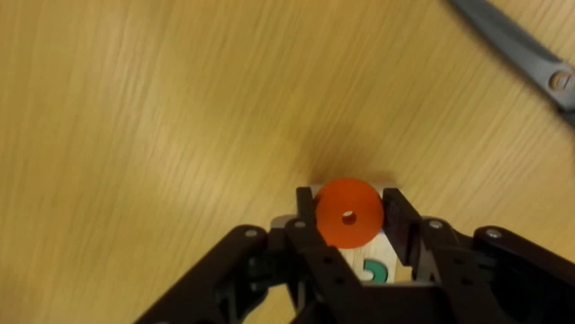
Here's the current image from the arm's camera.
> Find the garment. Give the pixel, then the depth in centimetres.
I don't see any garment in this image.
> how far between the point at 4,177 and the point at 188,88
No need to be exact.
12cm
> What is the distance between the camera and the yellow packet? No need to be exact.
I'd need a view that shows the yellow packet, and this one doesn't.
> camera to the round orange block distance pls
No need to be exact.
16cm
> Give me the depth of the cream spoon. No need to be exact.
I can't find the cream spoon in this picture.
